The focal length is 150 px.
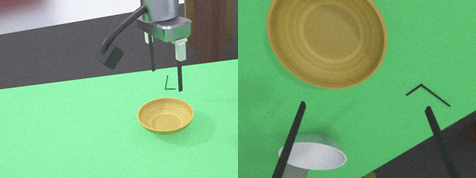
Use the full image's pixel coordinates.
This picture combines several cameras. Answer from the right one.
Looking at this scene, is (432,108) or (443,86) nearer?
(443,86)

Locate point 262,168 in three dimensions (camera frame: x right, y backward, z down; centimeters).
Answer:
(-29.9, -47.5, 25.2)

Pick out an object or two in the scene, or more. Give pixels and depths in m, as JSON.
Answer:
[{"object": "bowl", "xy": [328, 40], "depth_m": 0.176}, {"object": "hex key", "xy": [428, 91], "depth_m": 0.233}]

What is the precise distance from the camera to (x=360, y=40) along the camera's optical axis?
0.175 meters

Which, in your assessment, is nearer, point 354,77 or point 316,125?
point 354,77

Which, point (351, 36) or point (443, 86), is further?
point (443, 86)

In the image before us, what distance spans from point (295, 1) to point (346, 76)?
95mm

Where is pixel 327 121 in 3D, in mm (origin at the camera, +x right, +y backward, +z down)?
(-59, -296, 65)

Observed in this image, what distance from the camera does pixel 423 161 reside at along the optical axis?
81.32 inches

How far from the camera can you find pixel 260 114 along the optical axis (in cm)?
28.2

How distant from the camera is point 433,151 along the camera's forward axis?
184.7cm

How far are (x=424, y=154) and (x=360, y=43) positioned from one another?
6.986 feet

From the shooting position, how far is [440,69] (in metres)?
0.209

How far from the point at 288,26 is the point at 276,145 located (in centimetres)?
32.0

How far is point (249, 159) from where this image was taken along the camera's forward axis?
42.8cm

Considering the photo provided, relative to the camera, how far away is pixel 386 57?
19.5 cm

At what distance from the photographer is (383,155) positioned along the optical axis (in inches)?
15.95

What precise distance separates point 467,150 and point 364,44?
7.427ft
